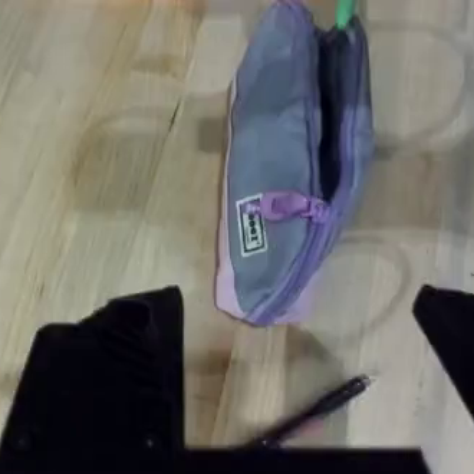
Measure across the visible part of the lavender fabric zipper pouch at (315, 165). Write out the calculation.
True size: about 9.4 cm
Edge pixels: (227, 158), (365, 170)
Size in the image = sqrt((365 - 227)^2 + (170 - 158)^2) = 139 px
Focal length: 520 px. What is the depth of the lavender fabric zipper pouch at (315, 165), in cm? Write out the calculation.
Depth = focal length * true size / size in the image = 520 * 9.4 / 139 = 35.2 cm
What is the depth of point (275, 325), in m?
0.39
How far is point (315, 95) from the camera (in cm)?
34.0
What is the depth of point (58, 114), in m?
0.42
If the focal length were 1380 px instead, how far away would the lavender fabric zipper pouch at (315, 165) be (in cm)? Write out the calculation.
Depth = focal length * true size / size in the image = 1380 * 9.4 / 139 = 93.3 cm
